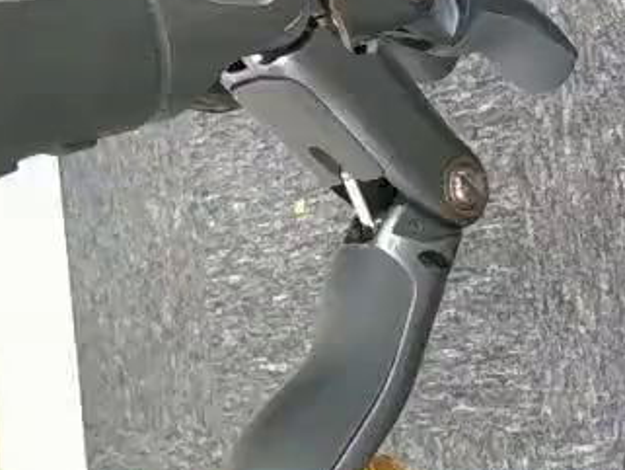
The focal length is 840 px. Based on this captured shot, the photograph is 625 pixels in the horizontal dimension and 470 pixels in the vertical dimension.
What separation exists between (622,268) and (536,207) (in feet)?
0.323

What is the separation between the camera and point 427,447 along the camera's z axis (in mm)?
830

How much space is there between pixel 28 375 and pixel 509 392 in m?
0.810

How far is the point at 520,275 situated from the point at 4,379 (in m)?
0.839

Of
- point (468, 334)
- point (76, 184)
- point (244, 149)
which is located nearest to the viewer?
point (468, 334)

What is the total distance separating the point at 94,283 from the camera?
1297 millimetres

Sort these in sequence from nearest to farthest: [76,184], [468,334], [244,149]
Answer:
[468,334] → [244,149] → [76,184]

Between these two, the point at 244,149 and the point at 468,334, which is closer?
the point at 468,334

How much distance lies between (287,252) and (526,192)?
33.6cm

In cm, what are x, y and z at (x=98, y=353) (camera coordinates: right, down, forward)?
(-31.3, 18.0, 129.7)

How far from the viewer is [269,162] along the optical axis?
1.005m

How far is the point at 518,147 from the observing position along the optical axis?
0.744m

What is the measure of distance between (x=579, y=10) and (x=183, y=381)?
710 mm

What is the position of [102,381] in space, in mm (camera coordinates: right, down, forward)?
(-307, 220, 1292)

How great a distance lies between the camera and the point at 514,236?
0.749 metres

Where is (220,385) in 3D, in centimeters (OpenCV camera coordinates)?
(-11.3, 19.2, 108.2)

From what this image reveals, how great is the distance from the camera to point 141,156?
1201 mm

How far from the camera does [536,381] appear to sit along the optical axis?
2.414ft

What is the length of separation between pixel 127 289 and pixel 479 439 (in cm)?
62.6

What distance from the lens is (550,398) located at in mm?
726

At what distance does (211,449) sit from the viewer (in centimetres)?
110.0

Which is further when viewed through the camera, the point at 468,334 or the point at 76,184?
the point at 76,184

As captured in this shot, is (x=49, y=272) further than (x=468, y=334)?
Yes
